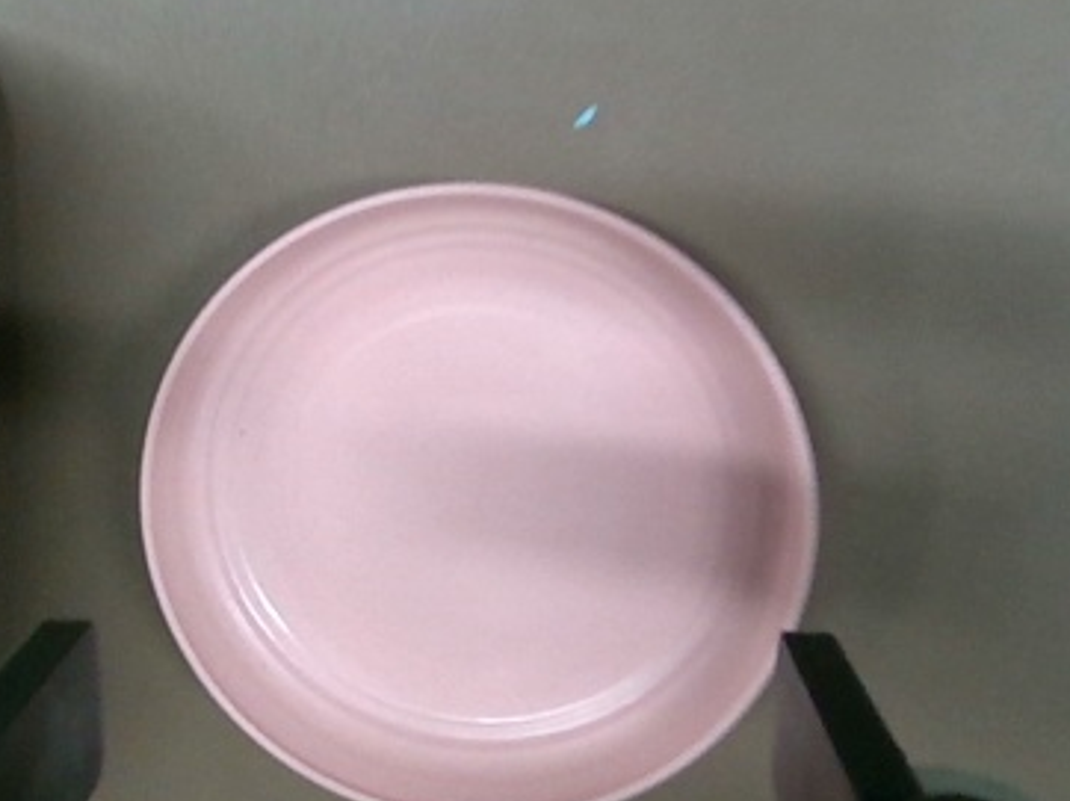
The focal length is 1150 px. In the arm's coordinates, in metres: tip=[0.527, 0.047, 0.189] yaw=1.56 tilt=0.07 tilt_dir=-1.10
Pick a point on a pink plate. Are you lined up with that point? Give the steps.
Pink plate: pixel (480, 498)
Going straight down, the gripper lands at: (517, 389)
Offset right in the picture: about -0.013 m
Offset up in the picture: about -0.035 m
Picture right, in the arm's axes = (cos(yaw), sin(yaw)) = (cos(1.56), sin(1.56)) = (0.011, 1.000)
Picture up, in the arm's axes = (-sin(yaw), cos(yaw)) = (-1.000, 0.011)
Move = offset right * picture right + offset up * picture up = -0.013 * (0.011, 1.000) + (-0.035) * (-1.000, 0.011) = (0.035, -0.013) m
Target = tip + move = (0.527, 0.047) + (0.035, -0.013) = (0.562, 0.034) m
Length of the move = sqrt(0.035^2 + (-0.013)^2) = 0.037 m
Lined up (within 0.02 m)? 0.037 >= 0.02, so no
